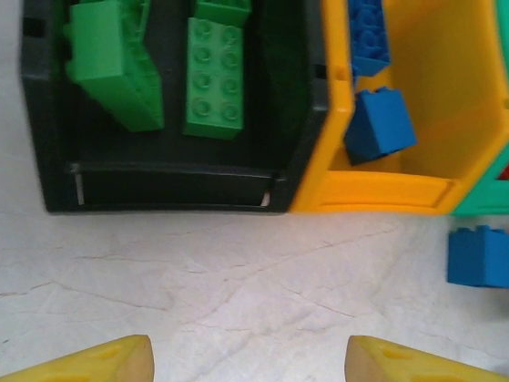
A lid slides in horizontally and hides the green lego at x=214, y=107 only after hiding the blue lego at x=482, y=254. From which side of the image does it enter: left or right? Right.
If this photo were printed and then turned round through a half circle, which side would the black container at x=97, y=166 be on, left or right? Right.
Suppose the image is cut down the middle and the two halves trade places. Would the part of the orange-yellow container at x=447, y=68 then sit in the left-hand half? Yes.
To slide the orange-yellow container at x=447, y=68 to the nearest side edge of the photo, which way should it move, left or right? Right.
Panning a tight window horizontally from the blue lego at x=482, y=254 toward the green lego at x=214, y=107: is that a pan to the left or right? Left.
